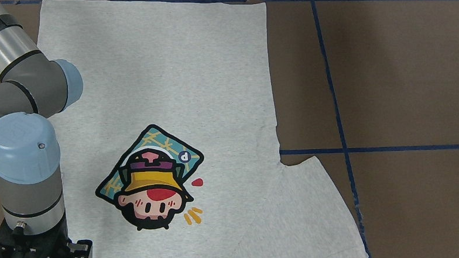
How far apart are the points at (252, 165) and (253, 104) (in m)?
0.140
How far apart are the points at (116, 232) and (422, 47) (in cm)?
82.5
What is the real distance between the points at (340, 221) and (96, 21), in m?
0.688
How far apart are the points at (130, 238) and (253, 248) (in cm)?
23.1
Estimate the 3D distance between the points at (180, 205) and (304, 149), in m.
0.287
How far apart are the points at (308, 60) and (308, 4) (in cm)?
16.2
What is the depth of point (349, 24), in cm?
100.3
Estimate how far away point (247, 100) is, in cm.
89.3
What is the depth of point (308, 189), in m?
0.815
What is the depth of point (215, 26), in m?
0.974
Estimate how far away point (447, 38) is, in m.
0.994
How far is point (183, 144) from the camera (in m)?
0.838
